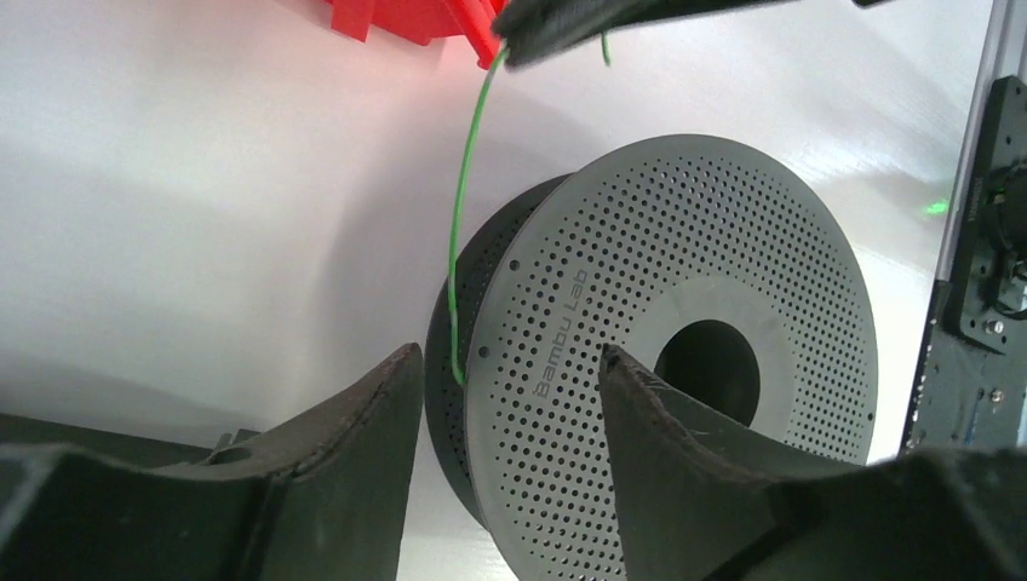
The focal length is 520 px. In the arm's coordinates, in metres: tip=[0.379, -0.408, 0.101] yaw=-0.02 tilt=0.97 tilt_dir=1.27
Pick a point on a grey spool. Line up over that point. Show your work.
Grey spool: pixel (682, 253)
Where the gripper would land: (489, 349)
Offset right in the picture ≈ 0.076 m
Offset up in the picture ≈ 0.034 m
Picture right, in the arm's axes = (cos(yaw), sin(yaw)) = (cos(-0.02), sin(-0.02)) = (1.000, -0.020)
Picture up, in the arm's axes = (-sin(yaw), cos(yaw)) = (0.020, 1.000)
Move = offset right × picture right + offset up × picture up = 0.076 × (1.000, -0.020) + 0.034 × (0.020, 1.000) = (0.077, 0.032) m
Target = tip + move = (0.379, -0.408) + (0.077, 0.032) = (0.456, -0.376) m
Distance to move = √(0.077² + 0.032²) = 0.083 m
Lined up before moving (within 0.02 m)? 0.083 ≥ 0.02, so no
